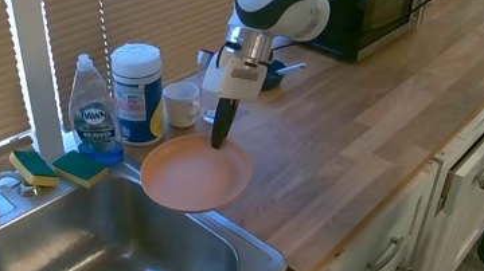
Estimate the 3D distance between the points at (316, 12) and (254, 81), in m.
0.20
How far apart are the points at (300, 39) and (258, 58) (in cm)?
8.4
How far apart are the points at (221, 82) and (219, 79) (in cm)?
0.5
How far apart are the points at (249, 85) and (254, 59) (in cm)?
6.1
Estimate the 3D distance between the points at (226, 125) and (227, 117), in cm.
1.6
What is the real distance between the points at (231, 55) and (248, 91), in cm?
12.6
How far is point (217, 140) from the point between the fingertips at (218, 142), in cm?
0.9
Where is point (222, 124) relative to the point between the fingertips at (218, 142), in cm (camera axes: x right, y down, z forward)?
0.6, -3.7, -1.8
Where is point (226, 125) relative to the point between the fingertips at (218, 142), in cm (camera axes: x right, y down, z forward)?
1.4, -3.4, -2.2
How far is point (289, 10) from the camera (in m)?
0.85
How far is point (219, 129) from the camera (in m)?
1.03
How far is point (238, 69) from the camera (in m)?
0.97
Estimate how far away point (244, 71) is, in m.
1.00
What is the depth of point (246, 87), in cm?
102.8
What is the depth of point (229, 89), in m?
0.95
